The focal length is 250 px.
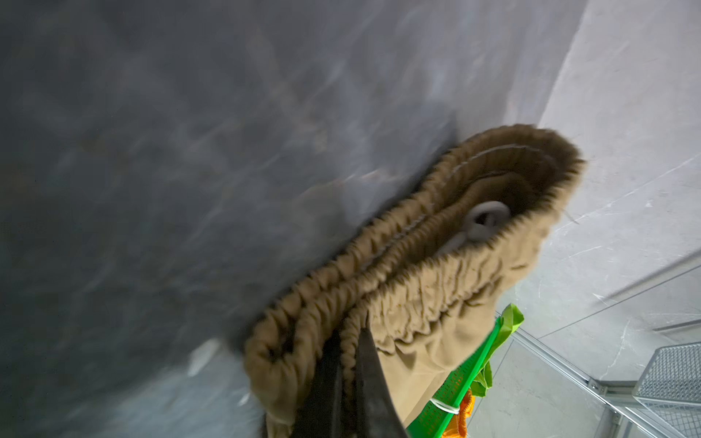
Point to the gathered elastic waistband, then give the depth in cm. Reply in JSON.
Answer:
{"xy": [417, 265], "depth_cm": 9.3}

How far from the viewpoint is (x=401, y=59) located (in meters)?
0.07

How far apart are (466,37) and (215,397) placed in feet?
0.44

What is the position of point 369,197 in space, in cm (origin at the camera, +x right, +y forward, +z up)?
(0.7, 8.5, 0.4)

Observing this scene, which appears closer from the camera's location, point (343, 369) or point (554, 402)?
point (343, 369)

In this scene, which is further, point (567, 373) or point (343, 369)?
point (567, 373)

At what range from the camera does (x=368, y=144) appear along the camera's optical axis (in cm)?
7.2

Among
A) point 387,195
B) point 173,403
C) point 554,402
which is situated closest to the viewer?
point 173,403

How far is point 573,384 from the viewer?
0.75 m

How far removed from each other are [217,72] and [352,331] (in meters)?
0.07

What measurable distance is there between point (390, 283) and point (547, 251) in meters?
0.54

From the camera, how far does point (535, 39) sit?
5.71 inches

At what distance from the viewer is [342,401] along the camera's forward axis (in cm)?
7.0

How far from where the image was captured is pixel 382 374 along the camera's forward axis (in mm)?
73

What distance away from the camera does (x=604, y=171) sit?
12.10 inches

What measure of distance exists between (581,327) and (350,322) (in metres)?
0.78

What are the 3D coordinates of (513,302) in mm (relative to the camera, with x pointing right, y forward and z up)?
(485, 727, -258)

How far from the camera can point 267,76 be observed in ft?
0.14
